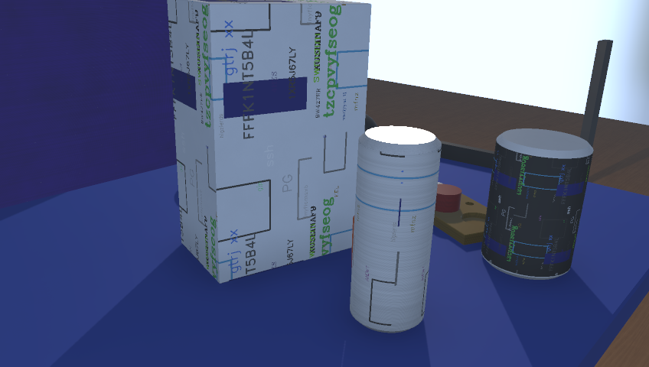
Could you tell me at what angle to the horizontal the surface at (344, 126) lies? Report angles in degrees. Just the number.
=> 90
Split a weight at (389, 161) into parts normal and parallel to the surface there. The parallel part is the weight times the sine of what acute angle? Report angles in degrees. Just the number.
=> 90
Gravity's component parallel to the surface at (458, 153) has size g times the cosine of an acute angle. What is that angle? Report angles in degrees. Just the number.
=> 0
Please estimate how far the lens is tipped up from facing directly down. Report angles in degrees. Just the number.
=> 70
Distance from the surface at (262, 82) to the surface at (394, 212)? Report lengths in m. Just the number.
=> 0.139
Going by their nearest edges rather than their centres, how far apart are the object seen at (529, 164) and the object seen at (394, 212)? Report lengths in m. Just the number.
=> 0.094
